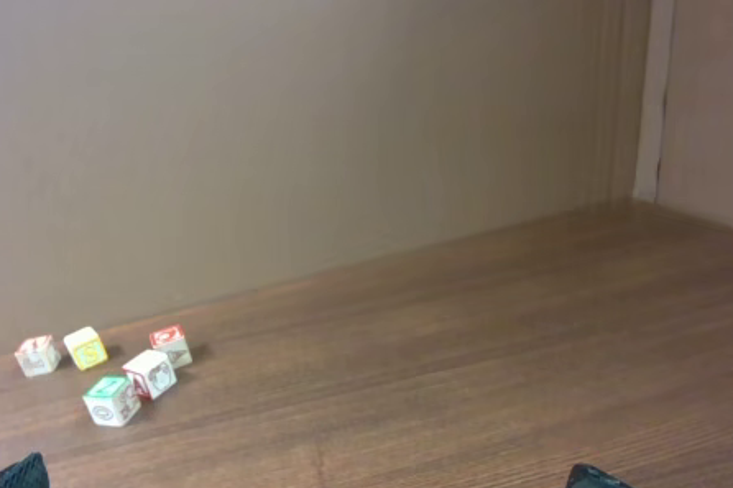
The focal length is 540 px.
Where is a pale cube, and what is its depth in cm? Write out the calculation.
Position in the image: (110, 401)
Edge pixels: (101, 378), (122, 424)
Apparent size = √((122 - 101)² + (424 - 378)²) = 51 px
True size ≈ 4.4 cm
Depth = focal length × true size / apparent size = 540 × 4.4 / 51 = 46.6 cm
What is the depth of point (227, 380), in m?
0.473
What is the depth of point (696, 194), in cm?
59.9
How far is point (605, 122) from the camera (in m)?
0.636
